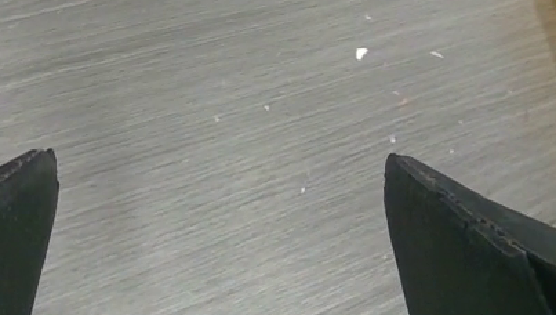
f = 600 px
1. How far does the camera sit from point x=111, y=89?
It's about 33.8 centimeters away.
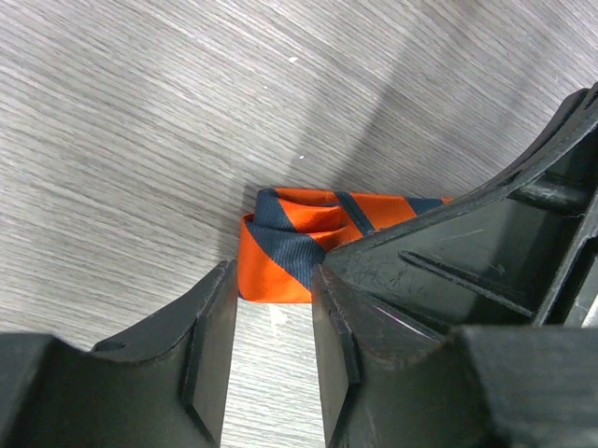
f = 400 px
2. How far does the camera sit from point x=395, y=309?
It's about 15.9 centimeters away.
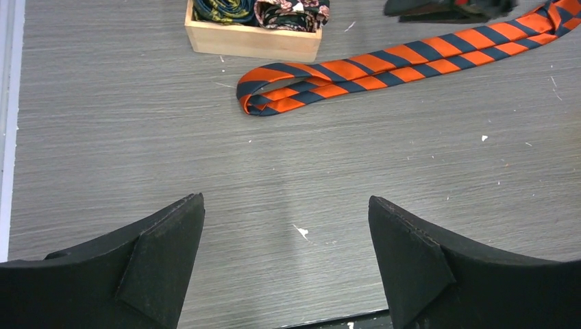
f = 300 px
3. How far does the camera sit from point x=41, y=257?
It's about 31.8 centimeters away.
